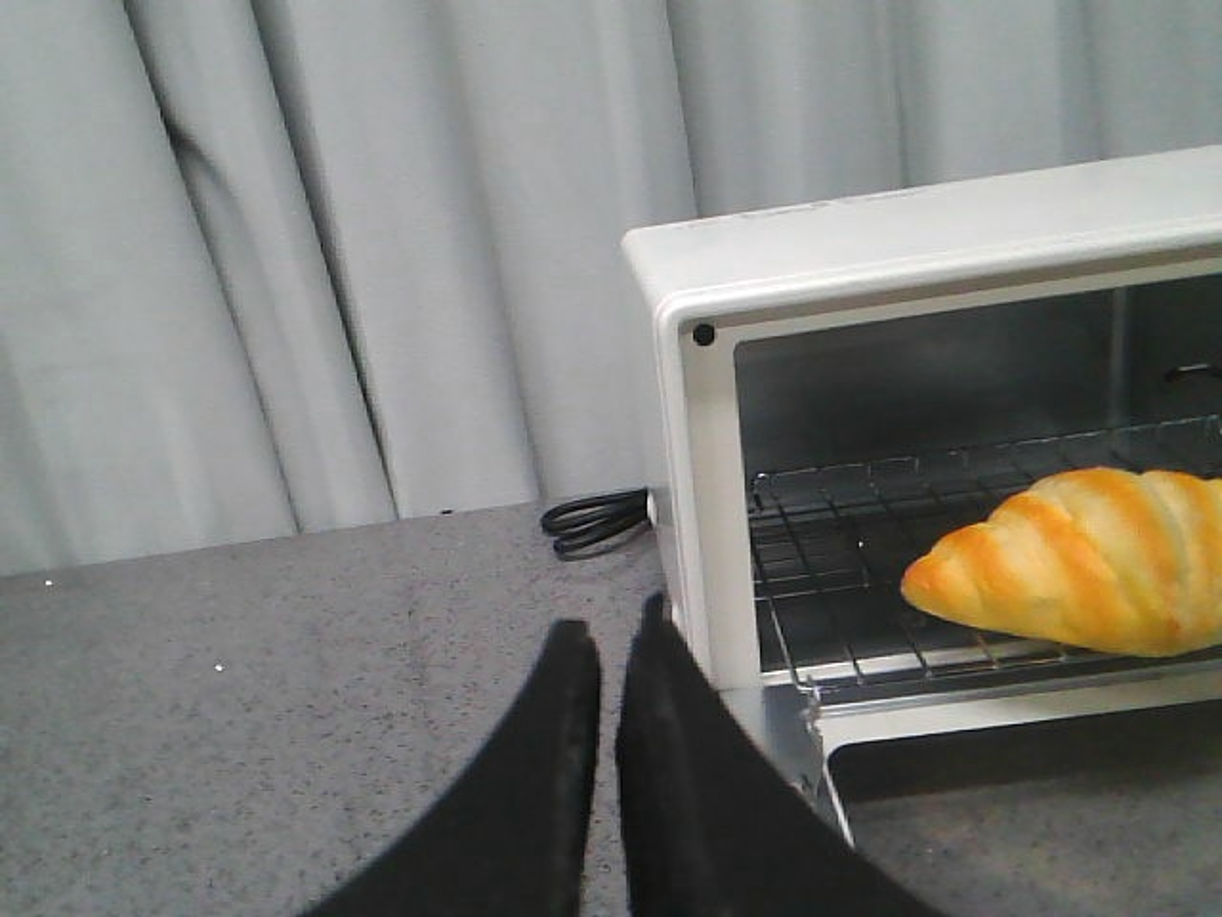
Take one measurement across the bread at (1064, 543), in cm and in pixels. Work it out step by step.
Actual span ≈ 6.0 cm
Edge pixels: (1060, 641), (1067, 473)
Apparent span = √((1067 − 1060)² + (641 − 473)²) = 168 px
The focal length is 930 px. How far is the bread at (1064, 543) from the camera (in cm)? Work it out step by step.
Depth = focal length × actual span ÷ apparent span = 930 × 6.0 ÷ 168 = 33.2 cm
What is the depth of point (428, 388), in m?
0.668
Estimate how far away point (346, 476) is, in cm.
68.2
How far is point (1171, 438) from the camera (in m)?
0.527
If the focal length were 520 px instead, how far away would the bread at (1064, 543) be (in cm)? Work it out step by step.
Depth = focal length × actual span ÷ apparent span = 520 × 6.0 ÷ 168 = 18.6 cm
